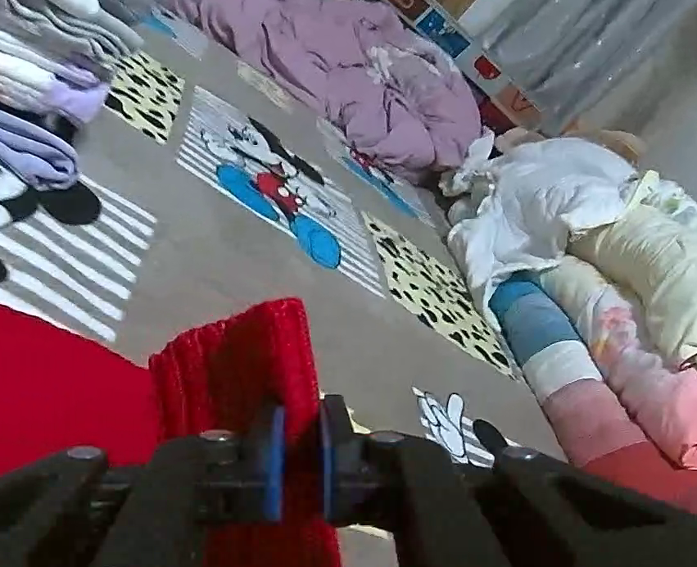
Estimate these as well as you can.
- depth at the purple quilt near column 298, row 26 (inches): 53
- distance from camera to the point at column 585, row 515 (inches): 3
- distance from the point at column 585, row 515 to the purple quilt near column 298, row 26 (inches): 56
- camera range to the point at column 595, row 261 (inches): 39
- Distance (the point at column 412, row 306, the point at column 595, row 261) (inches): 15
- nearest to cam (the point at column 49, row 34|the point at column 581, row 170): point at column 49, row 34
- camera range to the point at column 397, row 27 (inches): 59
